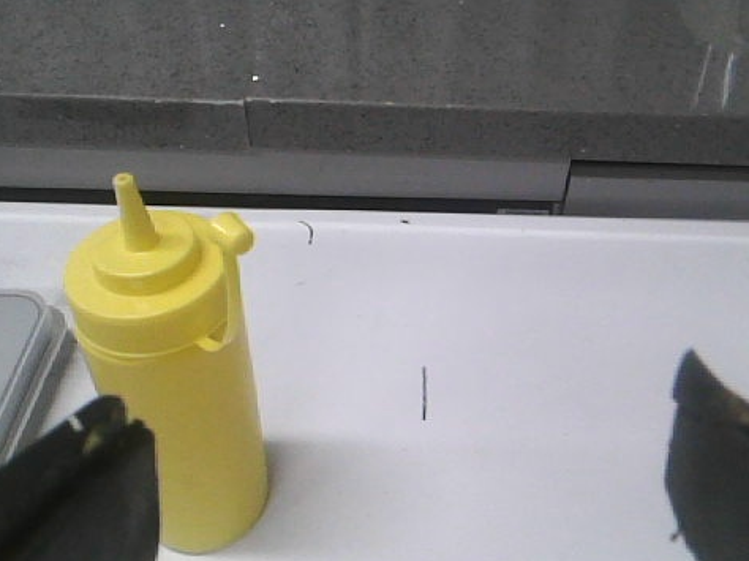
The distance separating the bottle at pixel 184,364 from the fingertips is 0.186 m.
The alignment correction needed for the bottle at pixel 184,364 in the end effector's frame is 0.079 m left and 0.074 m down.
